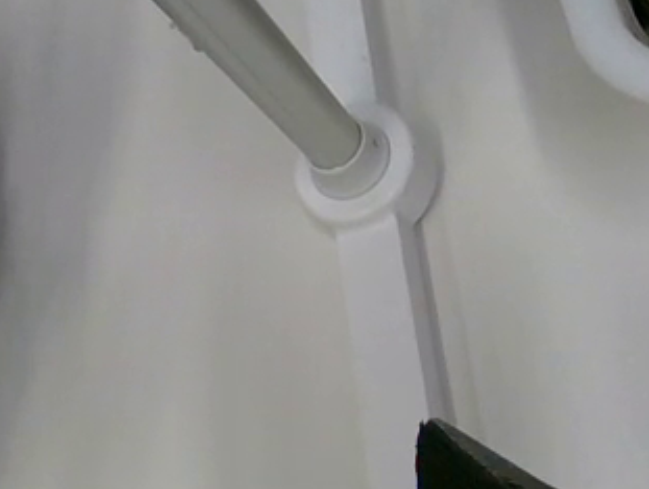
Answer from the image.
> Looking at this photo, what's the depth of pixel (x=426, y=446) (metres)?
0.145 m
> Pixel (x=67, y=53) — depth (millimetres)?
495 mm
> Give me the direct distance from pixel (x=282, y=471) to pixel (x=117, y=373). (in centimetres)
10.5 cm
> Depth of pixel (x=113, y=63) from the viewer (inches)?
18.7 in
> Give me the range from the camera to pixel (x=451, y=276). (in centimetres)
35.6 cm
